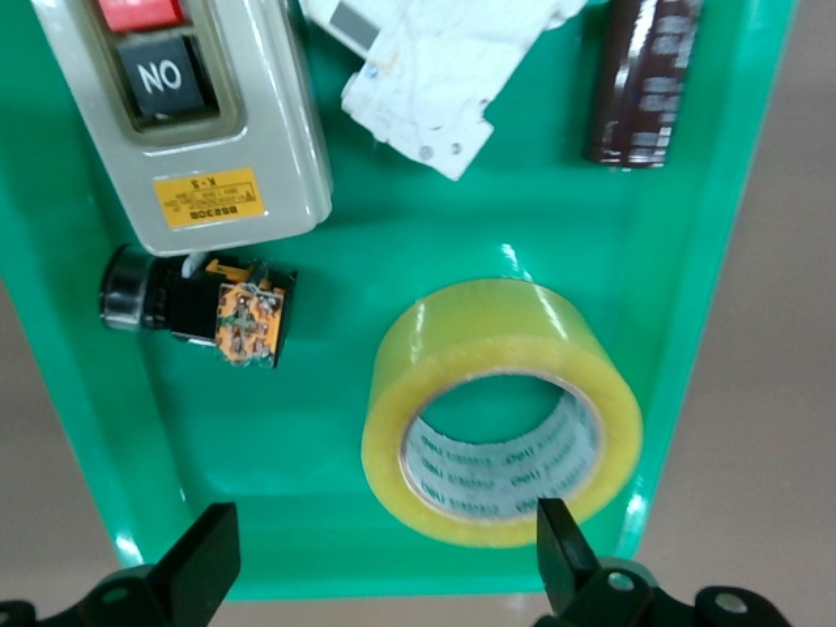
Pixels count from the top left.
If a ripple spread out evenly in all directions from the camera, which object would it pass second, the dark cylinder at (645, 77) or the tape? the tape
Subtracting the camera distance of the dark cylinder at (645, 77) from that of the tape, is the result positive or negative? positive
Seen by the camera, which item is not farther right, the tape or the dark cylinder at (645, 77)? the tape
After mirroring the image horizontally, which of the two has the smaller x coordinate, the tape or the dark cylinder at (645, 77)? the dark cylinder
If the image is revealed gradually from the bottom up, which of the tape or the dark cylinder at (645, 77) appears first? the tape
